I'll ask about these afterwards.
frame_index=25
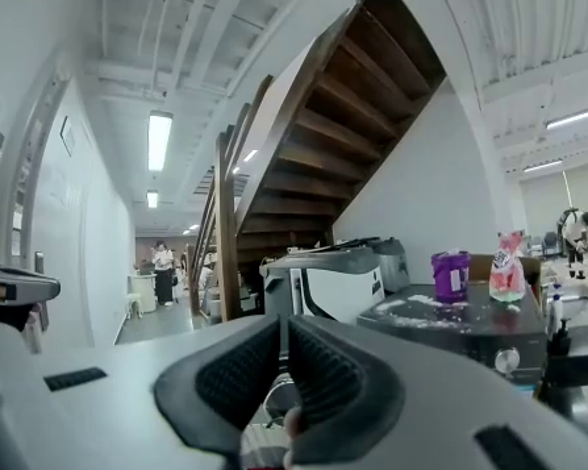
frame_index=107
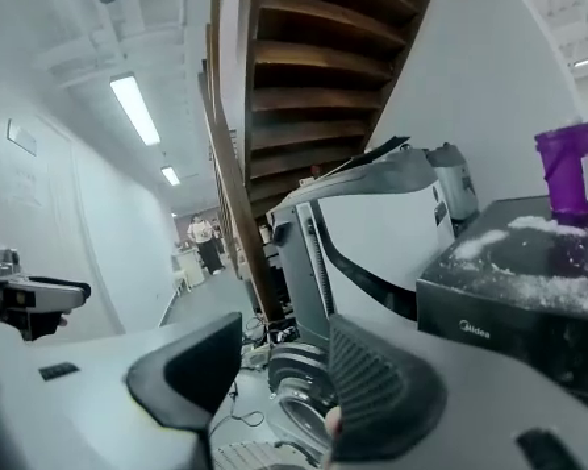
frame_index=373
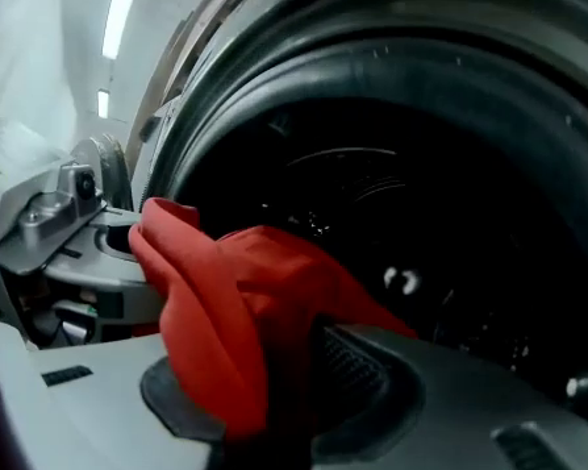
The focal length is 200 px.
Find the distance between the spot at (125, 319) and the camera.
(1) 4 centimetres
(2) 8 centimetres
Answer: 2
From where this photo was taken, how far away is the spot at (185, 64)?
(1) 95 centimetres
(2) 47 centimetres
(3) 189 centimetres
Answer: 1
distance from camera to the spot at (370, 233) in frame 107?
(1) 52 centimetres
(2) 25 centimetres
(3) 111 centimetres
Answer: 1
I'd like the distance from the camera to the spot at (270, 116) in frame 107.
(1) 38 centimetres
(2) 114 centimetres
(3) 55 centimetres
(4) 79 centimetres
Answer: 2
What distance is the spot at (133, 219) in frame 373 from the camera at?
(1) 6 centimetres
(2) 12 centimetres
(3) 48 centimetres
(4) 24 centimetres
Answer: 2
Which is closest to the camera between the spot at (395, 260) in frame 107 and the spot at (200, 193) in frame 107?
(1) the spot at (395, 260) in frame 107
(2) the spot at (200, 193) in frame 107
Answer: 1
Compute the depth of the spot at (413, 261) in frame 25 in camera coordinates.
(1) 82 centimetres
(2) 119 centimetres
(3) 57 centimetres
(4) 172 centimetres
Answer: 4
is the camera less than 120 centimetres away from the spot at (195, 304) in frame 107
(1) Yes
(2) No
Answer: 2
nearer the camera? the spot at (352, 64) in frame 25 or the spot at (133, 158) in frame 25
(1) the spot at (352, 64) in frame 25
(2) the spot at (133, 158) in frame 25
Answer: 1
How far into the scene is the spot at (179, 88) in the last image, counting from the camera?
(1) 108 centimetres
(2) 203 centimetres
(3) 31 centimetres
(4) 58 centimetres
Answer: 1
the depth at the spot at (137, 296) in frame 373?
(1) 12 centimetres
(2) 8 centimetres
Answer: 2
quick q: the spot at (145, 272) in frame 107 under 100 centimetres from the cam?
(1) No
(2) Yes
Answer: 1
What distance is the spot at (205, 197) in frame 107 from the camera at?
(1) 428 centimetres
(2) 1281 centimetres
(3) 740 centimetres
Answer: 1
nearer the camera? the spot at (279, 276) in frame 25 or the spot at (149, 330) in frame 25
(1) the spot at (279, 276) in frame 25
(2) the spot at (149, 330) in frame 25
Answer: 1
